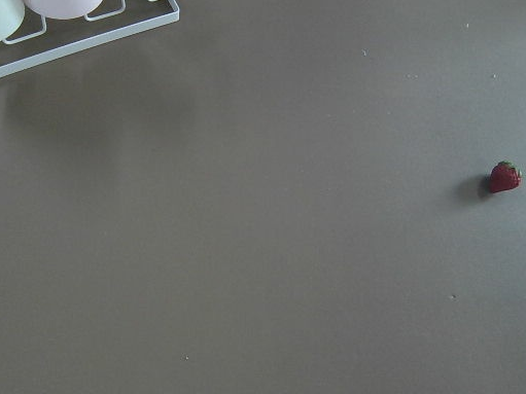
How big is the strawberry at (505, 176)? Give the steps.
Real span ≈ 3.1 cm
Edges: (505, 162), (505, 189)
Span in the image = 189 - 162 = 27 px
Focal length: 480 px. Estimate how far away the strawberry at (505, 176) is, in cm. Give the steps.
Depth = focal length · real span / span in the image = 480 · 3.1 / 27 = 55.1 cm
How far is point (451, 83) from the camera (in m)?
0.598
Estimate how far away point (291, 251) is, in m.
0.484
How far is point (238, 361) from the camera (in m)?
0.439
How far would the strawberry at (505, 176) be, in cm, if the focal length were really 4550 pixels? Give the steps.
Depth = focal length · real span / span in the image = 4550 · 3.1 / 27 = 522.4 cm
